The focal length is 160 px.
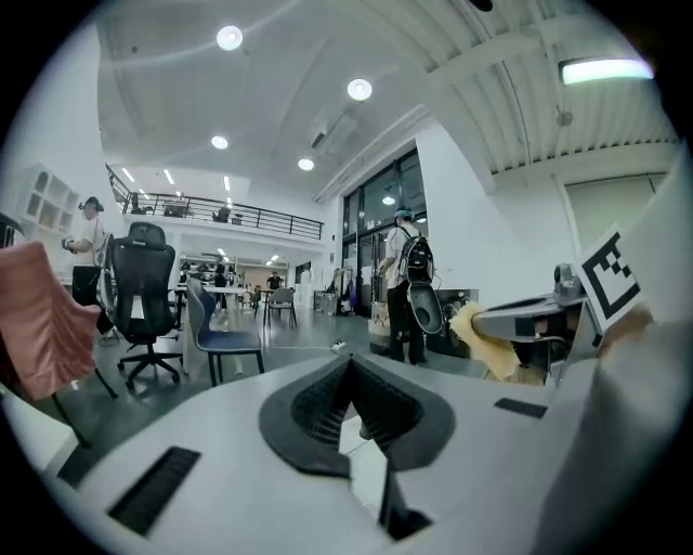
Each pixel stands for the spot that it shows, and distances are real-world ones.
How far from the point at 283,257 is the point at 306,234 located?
120.3 centimetres

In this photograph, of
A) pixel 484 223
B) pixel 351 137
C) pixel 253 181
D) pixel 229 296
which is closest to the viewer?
pixel 229 296

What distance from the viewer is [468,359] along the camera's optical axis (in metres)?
1.552

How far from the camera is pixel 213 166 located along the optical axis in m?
3.598

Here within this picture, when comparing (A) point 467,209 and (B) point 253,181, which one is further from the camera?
(B) point 253,181

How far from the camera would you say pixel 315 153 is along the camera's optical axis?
4135 millimetres

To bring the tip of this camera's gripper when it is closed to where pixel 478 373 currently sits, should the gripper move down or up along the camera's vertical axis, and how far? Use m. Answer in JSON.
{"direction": "down", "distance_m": 0.919}

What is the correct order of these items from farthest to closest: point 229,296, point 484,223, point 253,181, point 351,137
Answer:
point 253,181 > point 351,137 > point 484,223 > point 229,296

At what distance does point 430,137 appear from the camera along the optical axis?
8.585 feet

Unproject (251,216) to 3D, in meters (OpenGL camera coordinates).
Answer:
(-3.099, 1.968, -4.717)

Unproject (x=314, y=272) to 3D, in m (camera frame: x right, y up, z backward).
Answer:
(-1.022, 0.120, -5.128)

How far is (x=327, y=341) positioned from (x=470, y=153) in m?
3.075

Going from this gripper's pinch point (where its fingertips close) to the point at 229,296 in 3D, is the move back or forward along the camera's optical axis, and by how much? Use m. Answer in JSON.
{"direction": "forward", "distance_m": 1.060}

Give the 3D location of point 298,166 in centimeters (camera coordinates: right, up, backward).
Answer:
(-155.3, 354.5, -455.4)

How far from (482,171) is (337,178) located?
13.862 feet

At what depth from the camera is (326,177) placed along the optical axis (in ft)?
17.154

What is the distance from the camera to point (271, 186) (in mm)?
4979

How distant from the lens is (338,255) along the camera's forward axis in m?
5.340

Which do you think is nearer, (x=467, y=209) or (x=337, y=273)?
(x=467, y=209)

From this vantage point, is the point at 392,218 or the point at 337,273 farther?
the point at 337,273

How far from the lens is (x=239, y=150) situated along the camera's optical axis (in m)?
3.459

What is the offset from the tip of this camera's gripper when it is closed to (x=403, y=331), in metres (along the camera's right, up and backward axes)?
(0.541, -0.478, -1.377)

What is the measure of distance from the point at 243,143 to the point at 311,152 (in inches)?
77.95

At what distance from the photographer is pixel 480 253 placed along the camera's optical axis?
6.837 feet

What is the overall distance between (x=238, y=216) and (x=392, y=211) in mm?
4649

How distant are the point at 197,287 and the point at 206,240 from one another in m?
4.748

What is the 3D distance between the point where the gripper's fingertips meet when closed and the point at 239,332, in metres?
1.343
